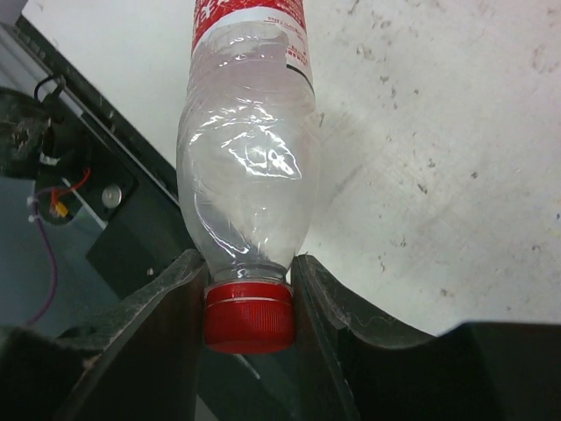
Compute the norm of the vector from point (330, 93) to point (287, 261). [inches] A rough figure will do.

12 inches

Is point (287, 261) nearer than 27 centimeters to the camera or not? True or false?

true

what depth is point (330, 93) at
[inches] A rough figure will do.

15 inches

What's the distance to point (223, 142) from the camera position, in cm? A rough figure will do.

14 centimeters

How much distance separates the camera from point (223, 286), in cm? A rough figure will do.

12 centimeters

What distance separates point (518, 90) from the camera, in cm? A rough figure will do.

34 centimeters

